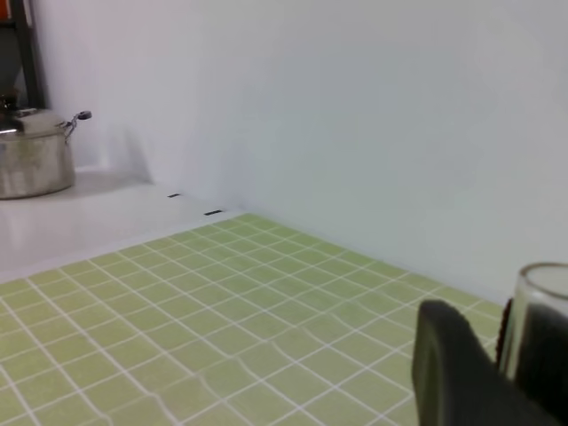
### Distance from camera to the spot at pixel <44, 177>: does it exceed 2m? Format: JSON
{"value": false}

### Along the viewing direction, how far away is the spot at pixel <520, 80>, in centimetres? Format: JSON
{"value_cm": 49.8}

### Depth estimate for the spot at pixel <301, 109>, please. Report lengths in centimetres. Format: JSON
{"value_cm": 73.6}

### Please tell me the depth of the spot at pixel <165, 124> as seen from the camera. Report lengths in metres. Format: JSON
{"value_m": 1.038}

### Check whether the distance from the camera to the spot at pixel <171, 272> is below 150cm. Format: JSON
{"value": true}

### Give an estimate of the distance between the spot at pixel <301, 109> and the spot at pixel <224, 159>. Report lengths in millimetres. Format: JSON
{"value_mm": 218}

